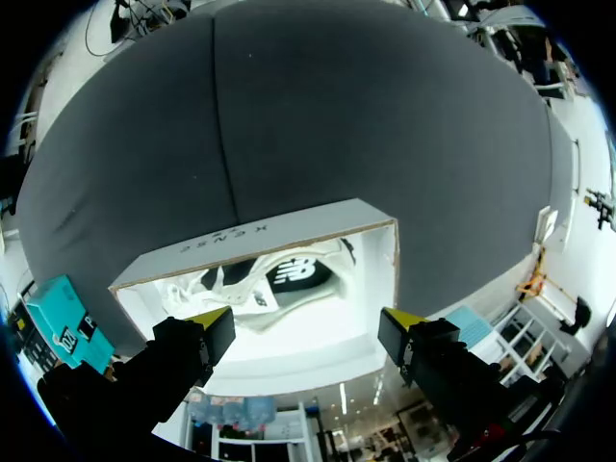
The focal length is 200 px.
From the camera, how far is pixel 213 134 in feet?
0.725

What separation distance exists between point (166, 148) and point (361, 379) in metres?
2.591

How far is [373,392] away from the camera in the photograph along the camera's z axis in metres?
2.119

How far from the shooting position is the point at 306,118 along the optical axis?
23.1 cm

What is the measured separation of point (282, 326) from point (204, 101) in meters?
0.382

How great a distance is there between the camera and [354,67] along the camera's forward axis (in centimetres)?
20.8

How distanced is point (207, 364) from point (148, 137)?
12.03 inches

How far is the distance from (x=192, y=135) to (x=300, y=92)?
0.507ft

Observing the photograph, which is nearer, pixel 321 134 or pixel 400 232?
pixel 321 134

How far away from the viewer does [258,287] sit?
0.681ft

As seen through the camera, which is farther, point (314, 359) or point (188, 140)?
point (314, 359)

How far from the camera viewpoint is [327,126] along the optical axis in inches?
9.38

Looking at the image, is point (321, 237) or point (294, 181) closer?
point (321, 237)

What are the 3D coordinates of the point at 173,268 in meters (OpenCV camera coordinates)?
(-0.151, 0.036, 0.190)

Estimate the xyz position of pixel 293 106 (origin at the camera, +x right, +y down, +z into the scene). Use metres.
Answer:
(-0.020, -0.167, 0.223)

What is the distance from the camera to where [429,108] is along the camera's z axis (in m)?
0.240

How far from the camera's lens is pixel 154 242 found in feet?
0.843

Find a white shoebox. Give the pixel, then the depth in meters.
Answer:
(251, 236), 0.223 meters
